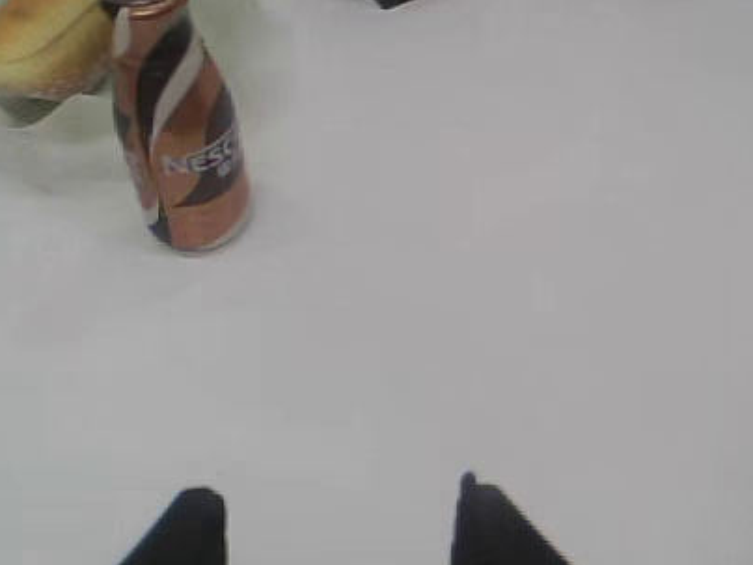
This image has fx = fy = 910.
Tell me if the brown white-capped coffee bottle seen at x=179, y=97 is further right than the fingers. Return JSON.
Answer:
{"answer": false}
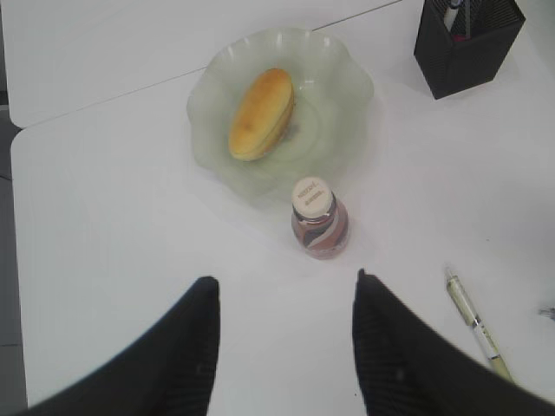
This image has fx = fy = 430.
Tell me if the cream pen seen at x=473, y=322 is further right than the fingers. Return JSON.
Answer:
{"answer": true}
